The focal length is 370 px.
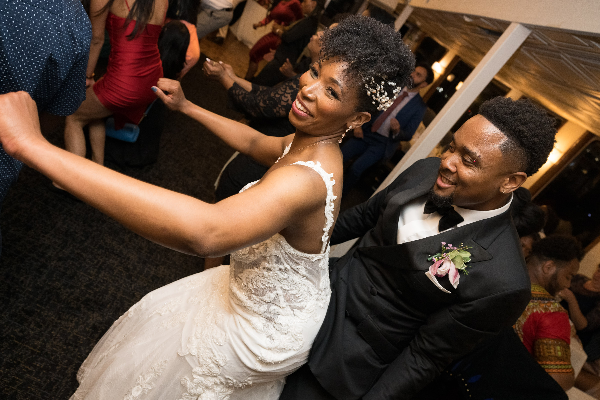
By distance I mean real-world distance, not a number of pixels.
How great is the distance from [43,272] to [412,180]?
2.16 metres

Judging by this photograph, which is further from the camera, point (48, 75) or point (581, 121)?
point (581, 121)

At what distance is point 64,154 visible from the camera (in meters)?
0.78

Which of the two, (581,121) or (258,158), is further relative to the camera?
(581,121)

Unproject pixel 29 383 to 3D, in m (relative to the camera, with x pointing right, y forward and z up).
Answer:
(-1.28, 1.74, -0.87)

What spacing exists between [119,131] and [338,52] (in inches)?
99.8

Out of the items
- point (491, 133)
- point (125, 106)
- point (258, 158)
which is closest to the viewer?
point (491, 133)

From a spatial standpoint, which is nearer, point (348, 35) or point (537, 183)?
point (348, 35)

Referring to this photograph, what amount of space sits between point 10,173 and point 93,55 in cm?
159

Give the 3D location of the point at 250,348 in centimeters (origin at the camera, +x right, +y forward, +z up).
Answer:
(-17, 125, -50)

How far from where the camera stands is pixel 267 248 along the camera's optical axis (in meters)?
1.22

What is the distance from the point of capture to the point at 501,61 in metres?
2.32

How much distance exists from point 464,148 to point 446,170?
10cm

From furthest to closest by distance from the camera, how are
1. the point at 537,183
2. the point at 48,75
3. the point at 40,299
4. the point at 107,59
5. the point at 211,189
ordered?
the point at 537,183 > the point at 107,59 > the point at 211,189 > the point at 40,299 > the point at 48,75

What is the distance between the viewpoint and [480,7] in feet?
9.06

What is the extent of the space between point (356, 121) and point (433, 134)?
1.56 meters

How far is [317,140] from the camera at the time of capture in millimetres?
1254

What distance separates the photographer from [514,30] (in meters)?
2.21

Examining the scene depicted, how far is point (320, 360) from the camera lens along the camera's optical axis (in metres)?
1.43

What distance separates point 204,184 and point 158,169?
436 millimetres

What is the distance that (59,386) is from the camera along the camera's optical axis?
1.80 m

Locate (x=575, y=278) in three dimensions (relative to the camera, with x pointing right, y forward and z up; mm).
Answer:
(2786, 3732, -798)

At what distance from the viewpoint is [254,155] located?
1725 millimetres
